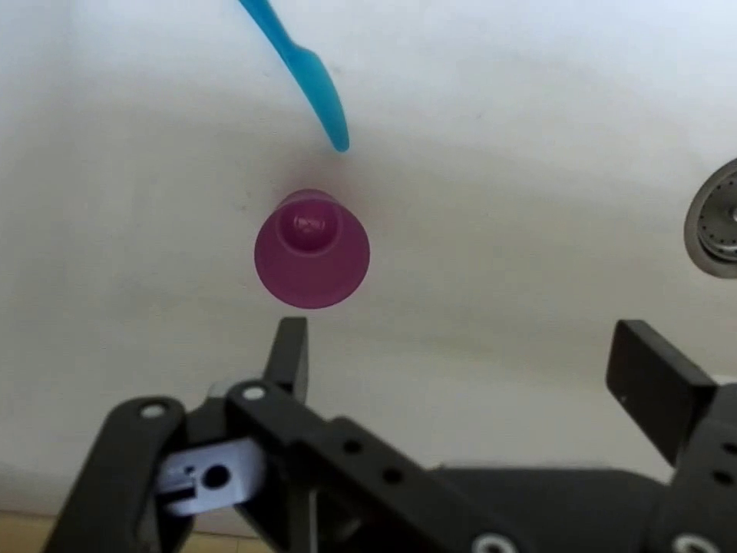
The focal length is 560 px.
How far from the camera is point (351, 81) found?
41.3 cm

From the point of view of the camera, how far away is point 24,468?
0.34 meters

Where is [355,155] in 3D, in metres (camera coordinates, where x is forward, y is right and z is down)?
(0.434, -0.011, -0.093)

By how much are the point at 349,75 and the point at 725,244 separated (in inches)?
14.04

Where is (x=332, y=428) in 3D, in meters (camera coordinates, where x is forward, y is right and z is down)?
(0.096, -0.006, 0.026)

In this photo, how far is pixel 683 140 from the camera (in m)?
0.46

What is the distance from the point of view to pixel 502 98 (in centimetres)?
43.0

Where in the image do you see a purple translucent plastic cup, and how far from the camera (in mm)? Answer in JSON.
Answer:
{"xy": [312, 279], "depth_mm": 415}

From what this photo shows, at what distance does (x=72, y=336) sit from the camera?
424mm

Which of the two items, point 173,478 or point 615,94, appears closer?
point 173,478

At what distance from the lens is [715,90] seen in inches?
17.49

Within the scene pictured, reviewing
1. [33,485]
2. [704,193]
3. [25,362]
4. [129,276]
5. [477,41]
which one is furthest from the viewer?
[704,193]

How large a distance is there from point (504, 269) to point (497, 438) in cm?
16.7

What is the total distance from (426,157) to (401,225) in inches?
2.24

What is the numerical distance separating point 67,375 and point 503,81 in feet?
1.27

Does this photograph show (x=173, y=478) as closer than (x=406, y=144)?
Yes

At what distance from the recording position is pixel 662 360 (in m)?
0.14

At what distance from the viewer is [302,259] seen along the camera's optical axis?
44.5 cm
